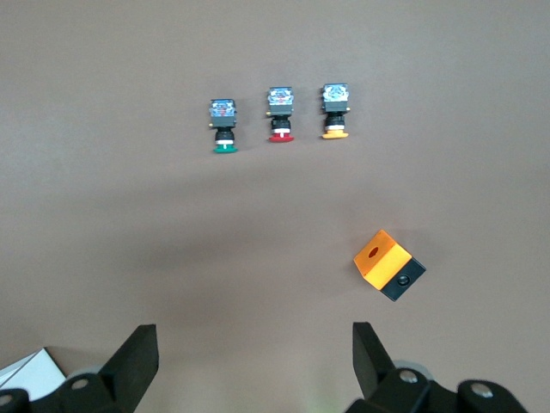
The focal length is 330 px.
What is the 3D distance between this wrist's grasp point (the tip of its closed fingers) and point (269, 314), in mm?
450

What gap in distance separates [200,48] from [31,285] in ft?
1.642

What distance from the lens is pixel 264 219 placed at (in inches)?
21.77

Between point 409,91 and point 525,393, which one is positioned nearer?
point 409,91

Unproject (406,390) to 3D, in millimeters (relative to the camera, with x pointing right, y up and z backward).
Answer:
(38, -54, -98)

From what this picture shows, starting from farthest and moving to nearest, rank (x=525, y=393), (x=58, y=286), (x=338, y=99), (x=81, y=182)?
(x=525, y=393), (x=58, y=286), (x=81, y=182), (x=338, y=99)

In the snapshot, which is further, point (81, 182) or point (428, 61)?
point (81, 182)

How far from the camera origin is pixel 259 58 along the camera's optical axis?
49.3 cm

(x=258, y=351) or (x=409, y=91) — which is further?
(x=258, y=351)

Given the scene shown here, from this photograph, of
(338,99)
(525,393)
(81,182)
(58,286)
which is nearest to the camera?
(338,99)

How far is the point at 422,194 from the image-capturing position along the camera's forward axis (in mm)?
542

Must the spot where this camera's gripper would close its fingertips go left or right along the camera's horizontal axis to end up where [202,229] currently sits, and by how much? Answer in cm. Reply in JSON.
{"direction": "left", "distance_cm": 11.4}

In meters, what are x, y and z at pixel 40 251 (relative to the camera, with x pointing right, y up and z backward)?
(-0.407, -0.075, -0.567)

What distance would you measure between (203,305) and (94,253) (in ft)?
0.680

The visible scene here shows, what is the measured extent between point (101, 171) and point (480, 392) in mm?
568

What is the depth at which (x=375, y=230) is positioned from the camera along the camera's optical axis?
557 millimetres

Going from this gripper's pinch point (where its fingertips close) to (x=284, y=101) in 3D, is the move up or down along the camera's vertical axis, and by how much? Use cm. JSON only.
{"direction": "up", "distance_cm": 21.4}

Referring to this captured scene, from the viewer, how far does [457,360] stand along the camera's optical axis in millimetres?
616

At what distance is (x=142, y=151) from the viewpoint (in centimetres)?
52.6

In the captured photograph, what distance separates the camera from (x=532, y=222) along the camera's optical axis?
0.552 meters

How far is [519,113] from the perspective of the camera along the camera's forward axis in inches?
20.08

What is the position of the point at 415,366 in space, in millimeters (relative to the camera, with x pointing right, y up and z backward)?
(260, -297, -619)

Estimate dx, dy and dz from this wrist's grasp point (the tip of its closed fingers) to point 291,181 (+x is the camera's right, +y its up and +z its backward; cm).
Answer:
(3.4, 10.3, -37.4)

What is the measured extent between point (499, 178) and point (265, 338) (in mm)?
484

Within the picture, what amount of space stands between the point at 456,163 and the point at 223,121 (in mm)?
373

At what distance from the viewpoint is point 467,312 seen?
592 mm

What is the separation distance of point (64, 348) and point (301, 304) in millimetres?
449
